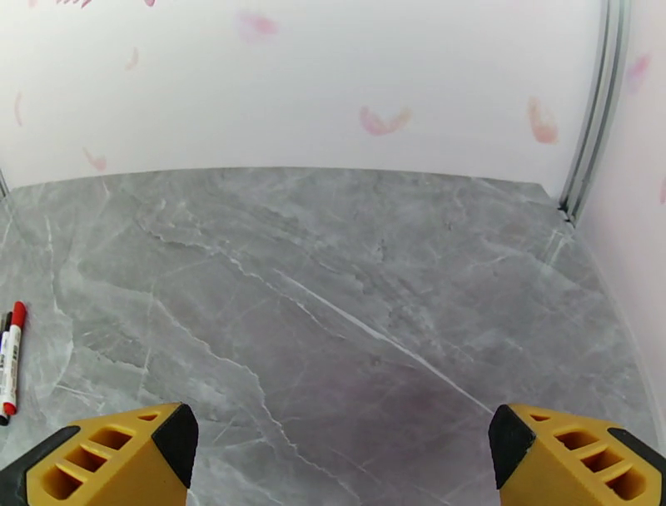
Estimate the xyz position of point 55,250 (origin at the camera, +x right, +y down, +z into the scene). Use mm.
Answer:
(-388, -5, 348)

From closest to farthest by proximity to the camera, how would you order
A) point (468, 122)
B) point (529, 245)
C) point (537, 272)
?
point (537, 272), point (529, 245), point (468, 122)

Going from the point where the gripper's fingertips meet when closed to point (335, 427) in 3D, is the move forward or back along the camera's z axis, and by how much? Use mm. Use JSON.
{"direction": "forward", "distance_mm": 125}

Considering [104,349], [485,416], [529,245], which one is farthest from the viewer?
[529,245]

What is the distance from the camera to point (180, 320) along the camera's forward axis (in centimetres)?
27.9

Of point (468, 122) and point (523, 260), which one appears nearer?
point (523, 260)

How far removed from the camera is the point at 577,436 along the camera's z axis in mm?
66

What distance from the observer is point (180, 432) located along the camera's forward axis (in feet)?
0.264

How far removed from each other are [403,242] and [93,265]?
35.2 centimetres

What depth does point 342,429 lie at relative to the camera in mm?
215

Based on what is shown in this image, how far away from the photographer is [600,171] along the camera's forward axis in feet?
1.259

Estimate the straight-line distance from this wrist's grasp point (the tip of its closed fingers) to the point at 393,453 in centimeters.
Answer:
13.9

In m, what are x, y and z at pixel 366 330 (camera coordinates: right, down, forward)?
(0.019, 0.060, 0.276)

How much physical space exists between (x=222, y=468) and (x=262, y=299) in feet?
0.499

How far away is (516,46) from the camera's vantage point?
34.2 cm

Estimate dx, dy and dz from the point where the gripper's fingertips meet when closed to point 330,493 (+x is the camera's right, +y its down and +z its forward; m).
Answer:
(-0.010, 0.098, 0.089)

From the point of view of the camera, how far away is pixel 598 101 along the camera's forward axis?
34.4cm

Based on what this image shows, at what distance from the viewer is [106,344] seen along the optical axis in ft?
0.829

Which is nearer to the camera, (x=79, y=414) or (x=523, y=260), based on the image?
(x=79, y=414)

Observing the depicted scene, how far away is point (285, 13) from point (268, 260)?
0.296 meters

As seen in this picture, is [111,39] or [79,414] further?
[111,39]

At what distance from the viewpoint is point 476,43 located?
35.0cm

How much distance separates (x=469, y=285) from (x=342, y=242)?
5.24 inches

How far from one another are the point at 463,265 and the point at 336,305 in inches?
5.21

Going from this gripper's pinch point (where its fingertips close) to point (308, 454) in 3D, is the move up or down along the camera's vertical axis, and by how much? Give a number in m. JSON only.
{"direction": "down", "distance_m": 0.080}

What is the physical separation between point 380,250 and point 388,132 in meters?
0.181

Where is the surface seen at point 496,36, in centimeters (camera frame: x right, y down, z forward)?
(19.1, -27.1, 33.9)
